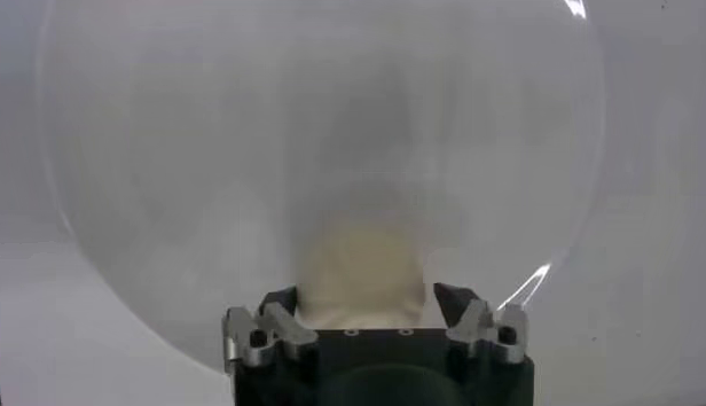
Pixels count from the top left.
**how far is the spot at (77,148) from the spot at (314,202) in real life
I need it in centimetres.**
That's roughly 12.4 cm.

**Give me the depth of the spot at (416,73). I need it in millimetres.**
About 226 mm from the camera.

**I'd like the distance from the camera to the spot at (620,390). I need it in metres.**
That's 0.299 m.

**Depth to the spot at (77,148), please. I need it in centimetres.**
It's 18.9 cm away.

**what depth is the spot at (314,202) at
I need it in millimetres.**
I'd say 226 mm.

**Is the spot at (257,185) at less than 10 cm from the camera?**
No

